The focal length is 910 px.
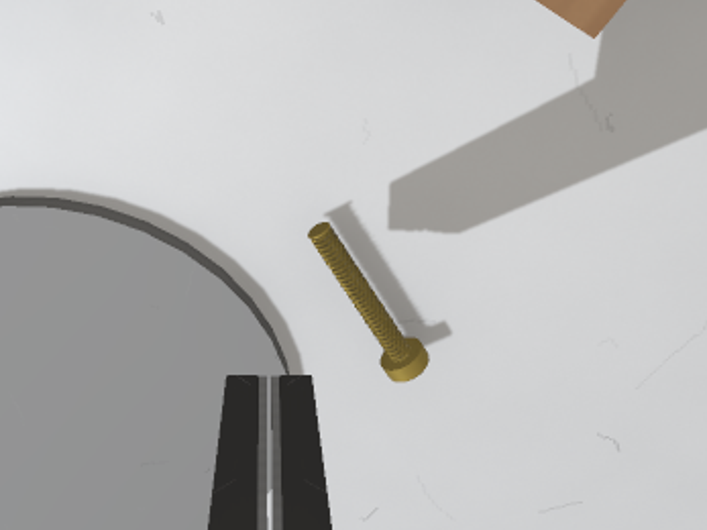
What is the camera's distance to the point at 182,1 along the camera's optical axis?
153mm

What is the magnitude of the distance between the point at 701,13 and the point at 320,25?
0.207ft

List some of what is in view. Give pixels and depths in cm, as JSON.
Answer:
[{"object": "coaster", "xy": [47, 376], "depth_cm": 19.2}, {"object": "bolt", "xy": [371, 308], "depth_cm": 18.1}]

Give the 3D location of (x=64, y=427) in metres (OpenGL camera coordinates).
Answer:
(-0.065, -0.036, -0.200)

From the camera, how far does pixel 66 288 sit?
0.18m

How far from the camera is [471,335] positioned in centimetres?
19.3

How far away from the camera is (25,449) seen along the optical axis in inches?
8.03

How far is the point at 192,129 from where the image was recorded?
166mm

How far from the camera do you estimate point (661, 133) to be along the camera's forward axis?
0.17m

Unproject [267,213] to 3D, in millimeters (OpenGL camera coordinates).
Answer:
(-17, 10, -176)

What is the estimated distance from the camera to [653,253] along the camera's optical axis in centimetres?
18.2

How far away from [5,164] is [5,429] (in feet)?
0.21

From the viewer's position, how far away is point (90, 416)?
19.9cm

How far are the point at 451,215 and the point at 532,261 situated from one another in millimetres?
20
